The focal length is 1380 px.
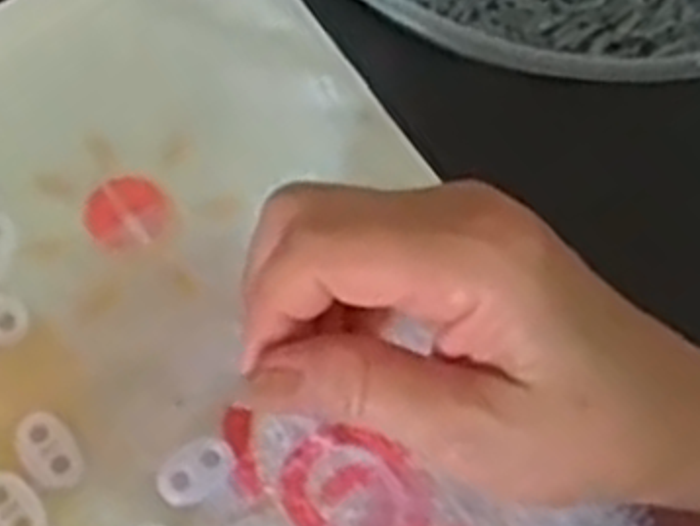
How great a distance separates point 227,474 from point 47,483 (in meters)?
0.048

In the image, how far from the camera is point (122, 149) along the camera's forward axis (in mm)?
400

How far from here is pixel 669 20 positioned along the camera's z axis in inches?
17.02

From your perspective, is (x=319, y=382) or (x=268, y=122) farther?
(x=268, y=122)

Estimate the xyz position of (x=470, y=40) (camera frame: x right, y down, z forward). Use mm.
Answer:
(33, -62, 388)

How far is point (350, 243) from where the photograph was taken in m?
0.324

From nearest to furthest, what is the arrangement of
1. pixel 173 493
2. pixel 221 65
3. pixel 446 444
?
1. pixel 446 444
2. pixel 173 493
3. pixel 221 65

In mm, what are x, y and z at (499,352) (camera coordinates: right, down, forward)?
(35, 21, 334)

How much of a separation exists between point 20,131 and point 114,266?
5.0 centimetres

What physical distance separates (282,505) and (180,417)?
36 millimetres

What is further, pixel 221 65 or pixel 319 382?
pixel 221 65

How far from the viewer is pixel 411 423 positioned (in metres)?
0.335

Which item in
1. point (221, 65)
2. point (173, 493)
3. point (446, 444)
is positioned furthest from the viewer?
point (221, 65)

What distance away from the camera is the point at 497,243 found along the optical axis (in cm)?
32.0

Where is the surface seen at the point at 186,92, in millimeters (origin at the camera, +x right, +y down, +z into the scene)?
(-48, -50, 404)

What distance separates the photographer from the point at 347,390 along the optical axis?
338 mm

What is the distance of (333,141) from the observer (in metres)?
0.407

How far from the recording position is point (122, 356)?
0.382 meters

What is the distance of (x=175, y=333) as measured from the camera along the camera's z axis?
0.385 meters

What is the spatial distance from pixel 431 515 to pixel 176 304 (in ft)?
0.298

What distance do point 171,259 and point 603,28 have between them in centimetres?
15.2

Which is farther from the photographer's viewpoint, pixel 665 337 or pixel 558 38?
pixel 558 38

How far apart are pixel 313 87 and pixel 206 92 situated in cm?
3.2
